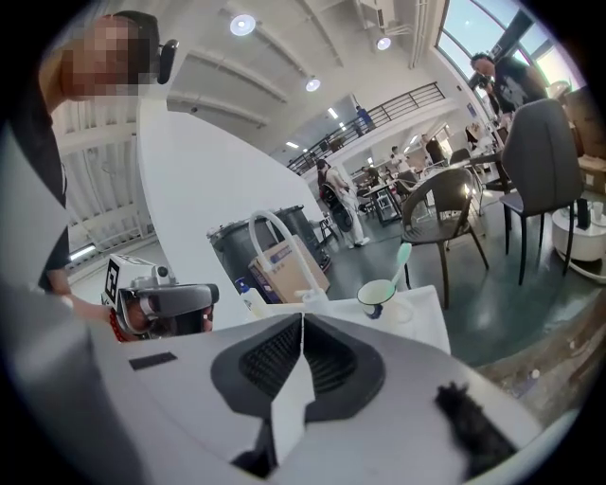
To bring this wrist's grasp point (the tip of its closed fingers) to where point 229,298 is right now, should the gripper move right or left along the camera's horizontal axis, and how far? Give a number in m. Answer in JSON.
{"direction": "left", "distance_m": 0.445}

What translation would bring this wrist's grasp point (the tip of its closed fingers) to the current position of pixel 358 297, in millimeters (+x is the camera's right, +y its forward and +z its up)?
(115, 163, -57)

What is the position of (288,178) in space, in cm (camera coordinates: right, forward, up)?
(-42.9, 349.4, 168.4)

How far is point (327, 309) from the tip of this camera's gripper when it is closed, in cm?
24.3

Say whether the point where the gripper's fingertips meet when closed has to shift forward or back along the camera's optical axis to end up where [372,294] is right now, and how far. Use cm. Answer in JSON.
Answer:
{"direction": "forward", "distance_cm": 15.2}

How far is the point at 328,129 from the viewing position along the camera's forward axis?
17.174ft

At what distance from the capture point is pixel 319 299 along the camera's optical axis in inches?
12.34

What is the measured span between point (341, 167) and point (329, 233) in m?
3.021

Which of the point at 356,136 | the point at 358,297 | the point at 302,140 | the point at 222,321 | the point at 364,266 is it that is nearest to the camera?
the point at 358,297

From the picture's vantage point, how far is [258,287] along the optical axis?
1.112m

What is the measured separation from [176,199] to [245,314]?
82.6cm

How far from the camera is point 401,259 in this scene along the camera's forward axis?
0.211 metres

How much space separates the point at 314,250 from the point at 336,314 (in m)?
1.650

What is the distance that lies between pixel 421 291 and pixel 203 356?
14.96 inches

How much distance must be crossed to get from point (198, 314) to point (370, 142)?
629.9 cm

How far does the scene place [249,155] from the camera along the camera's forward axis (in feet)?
8.402

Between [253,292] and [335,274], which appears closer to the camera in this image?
[253,292]

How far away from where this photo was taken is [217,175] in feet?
5.741

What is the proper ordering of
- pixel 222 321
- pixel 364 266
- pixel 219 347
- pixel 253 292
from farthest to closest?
pixel 364 266
pixel 222 321
pixel 253 292
pixel 219 347

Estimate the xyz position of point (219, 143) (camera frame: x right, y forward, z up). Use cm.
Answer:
(-152.0, 200.6, 177.8)

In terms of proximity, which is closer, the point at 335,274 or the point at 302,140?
the point at 335,274

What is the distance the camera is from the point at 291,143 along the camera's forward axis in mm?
5681

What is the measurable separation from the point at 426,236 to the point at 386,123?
580.5 cm

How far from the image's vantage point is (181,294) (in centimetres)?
13.3

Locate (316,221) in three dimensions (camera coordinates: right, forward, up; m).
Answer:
(0.315, 3.764, 0.598)

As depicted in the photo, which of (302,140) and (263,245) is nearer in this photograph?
(263,245)

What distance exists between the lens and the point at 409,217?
913mm
